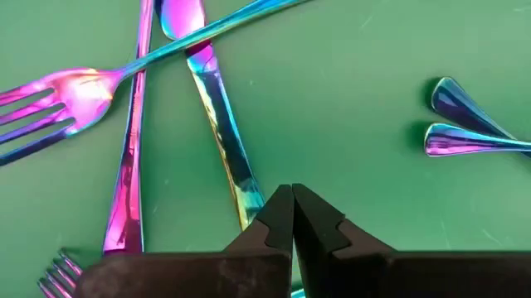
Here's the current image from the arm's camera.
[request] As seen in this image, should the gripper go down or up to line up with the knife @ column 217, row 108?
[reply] up
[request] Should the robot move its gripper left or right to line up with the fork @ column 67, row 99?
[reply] left
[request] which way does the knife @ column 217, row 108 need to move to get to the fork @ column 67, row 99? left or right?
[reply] left
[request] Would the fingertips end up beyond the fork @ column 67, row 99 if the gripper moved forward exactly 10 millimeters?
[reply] no
